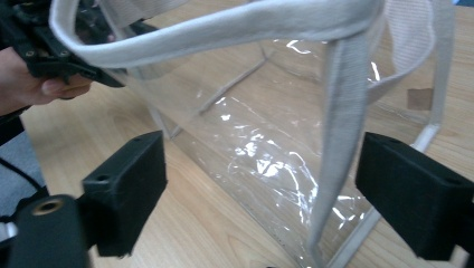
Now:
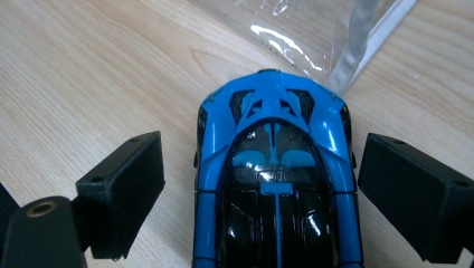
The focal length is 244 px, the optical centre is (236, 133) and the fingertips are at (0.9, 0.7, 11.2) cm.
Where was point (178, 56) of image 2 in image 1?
[219, 239]
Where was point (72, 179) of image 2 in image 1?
out of view
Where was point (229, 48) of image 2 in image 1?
[252, 237]
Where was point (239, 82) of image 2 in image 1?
out of view
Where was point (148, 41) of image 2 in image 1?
[201, 225]
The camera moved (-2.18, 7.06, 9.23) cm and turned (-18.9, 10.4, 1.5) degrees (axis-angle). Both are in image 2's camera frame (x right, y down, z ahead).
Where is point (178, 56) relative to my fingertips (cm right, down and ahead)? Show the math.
In image 1: (219, 239)
Lens distortion: small
With the camera's turn undone = (219, 239) rotated by (18.9, -10.4, -1.5) degrees = (178, 155)
Parallax in y = 155 - 56 = 99 px
Pixels from centre = 155 - 133 = 22 px
Depth = (focal length × move down - pixels from centre × move ahead) / parallax = (244 × 7.06 - 22 × 9.23) / 99 = (1722.64 - 203.06) / 99 = 1519.58 / 99 = 15.3 cm
Right of the camera = (x - centre x) × depth / focal length = (178 - 236) × 15.3 / 244 = -3.6 cm
Down from the camera = (y - centre y) × depth / focal length = (56 - 133) × 15.3 / 244 = -4.8 cm
Offset = (right, down, depth) - fingertips = (-3.6, -4.8, 15.3) - (0.9, 0.7, 11.2) = (-4.5, -5.5, 4.1) cm
Between the fingers? no
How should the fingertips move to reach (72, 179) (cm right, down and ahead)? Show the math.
In image 1: out of view, so can't triangulate
Depth ≈ 12.9 cm
Right of the camera = (x - centre x) × depth / focal length = (72 - 236) × 12.9 / 244 = -8.7 cm
Down from the camera = (y - centre y) × depth / focal length = (179 - 133) × 12.9 / 244 = 2.4 cm
Offset = (right, down, depth) - fingertips = (-8.7, 2.4, 12.9) - (0.9, 0.7, 11.2) = (-9.6, 1.7, 1.7) cm
Between the fingers? no
